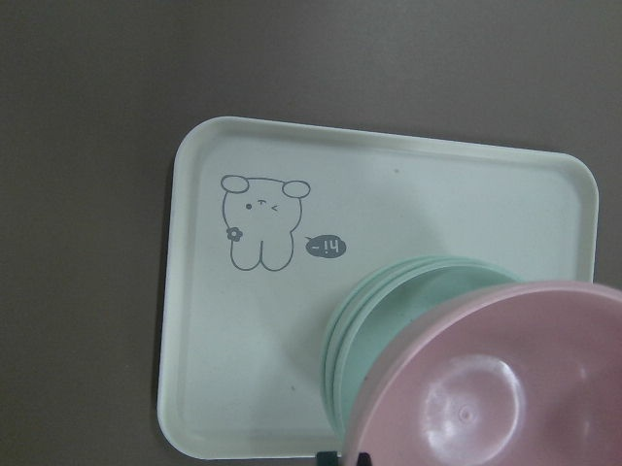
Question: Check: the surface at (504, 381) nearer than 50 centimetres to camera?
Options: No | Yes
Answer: Yes

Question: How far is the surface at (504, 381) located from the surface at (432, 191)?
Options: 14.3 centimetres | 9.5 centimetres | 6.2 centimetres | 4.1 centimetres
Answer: 14.3 centimetres

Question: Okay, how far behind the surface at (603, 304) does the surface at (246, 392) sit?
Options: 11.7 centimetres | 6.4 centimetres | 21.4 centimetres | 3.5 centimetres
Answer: 11.7 centimetres

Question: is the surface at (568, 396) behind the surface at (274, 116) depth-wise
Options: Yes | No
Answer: No

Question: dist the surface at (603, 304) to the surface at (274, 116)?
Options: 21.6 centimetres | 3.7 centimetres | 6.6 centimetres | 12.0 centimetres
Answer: 21.6 centimetres

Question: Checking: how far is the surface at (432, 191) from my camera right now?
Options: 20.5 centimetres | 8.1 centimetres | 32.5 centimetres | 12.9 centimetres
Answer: 32.5 centimetres

